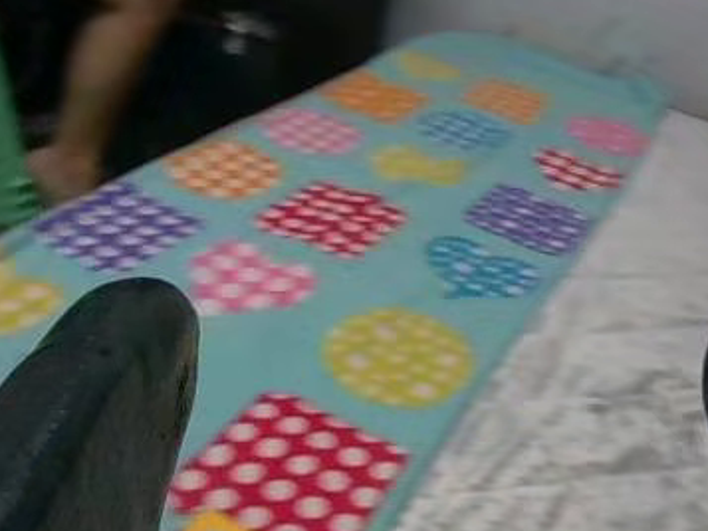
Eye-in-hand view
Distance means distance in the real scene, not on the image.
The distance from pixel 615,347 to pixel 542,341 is 8 cm.
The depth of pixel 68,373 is 7 cm.
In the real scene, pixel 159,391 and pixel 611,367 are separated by 72 cm, point to point.
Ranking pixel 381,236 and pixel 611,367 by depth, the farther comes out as pixel 381,236.
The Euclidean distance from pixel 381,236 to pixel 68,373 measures 81 cm.
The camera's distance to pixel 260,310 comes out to 75 cm.
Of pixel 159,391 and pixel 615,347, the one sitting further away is pixel 615,347.
